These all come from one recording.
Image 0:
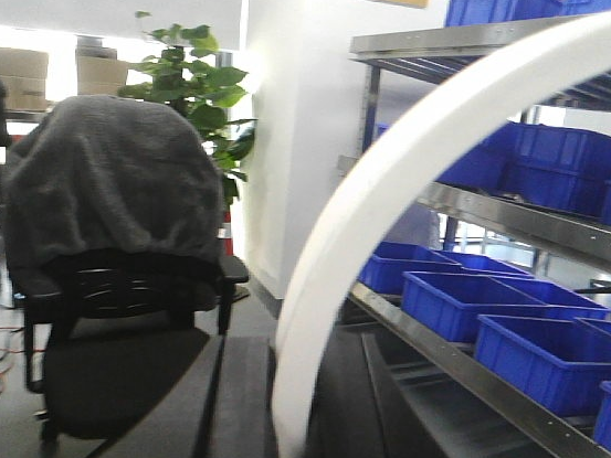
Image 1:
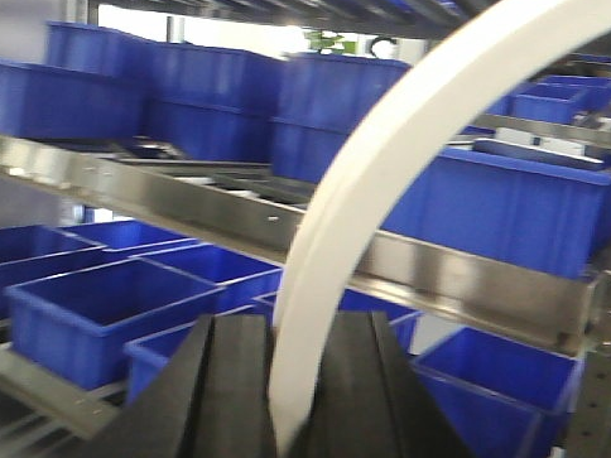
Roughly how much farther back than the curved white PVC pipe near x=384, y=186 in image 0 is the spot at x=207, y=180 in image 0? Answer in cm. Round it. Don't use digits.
one hundred sixty-eight centimetres
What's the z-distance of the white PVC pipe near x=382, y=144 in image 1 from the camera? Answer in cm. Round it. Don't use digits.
nine centimetres
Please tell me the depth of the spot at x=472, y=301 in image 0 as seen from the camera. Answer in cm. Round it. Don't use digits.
two hundred twenty-six centimetres
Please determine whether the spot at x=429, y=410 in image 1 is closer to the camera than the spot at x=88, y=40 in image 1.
yes
